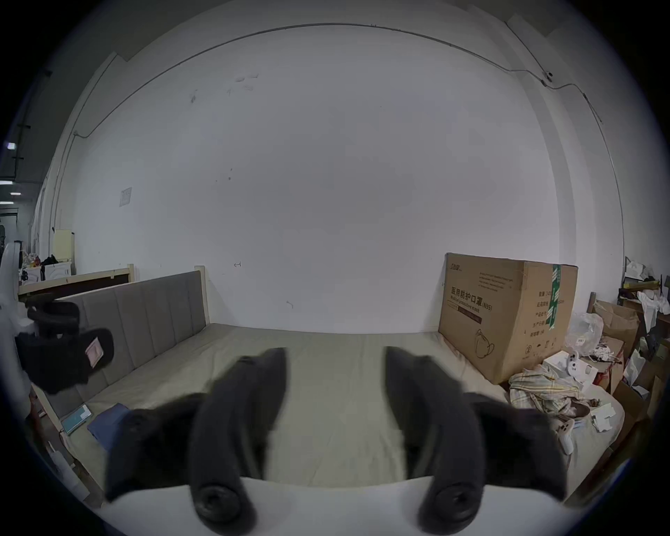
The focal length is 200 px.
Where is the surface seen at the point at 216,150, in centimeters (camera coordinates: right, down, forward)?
(-79.1, -78.3, 101.5)

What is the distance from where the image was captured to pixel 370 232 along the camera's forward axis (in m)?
1.073

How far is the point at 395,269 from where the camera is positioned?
109.5cm

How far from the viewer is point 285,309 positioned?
112.6 centimetres

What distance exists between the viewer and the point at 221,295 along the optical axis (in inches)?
44.18

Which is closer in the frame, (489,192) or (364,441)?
(364,441)

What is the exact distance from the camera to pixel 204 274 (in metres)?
1.099

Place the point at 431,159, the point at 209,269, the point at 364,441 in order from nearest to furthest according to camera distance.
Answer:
the point at 364,441, the point at 431,159, the point at 209,269

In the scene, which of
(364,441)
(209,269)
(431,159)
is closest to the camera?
(364,441)

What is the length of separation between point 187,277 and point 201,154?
0.844m

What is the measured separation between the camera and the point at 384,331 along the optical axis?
3.726ft

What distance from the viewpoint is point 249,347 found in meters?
0.880

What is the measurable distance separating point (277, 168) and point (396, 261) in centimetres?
87.5

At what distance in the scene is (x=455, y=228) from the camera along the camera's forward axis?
1.059m

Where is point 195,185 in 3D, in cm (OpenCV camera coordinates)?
(-93.9, -56.0, 104.1)

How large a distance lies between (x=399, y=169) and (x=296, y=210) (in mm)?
641

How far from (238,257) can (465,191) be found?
1473 mm

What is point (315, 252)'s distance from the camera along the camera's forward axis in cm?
108.8

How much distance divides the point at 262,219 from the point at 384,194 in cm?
70.5

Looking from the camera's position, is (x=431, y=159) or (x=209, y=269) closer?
(x=431, y=159)

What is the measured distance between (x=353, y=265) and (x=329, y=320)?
0.345 metres

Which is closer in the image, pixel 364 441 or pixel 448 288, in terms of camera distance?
pixel 364 441

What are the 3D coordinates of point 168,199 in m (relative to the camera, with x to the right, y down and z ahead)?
(-1.207, -0.501, 1.049)
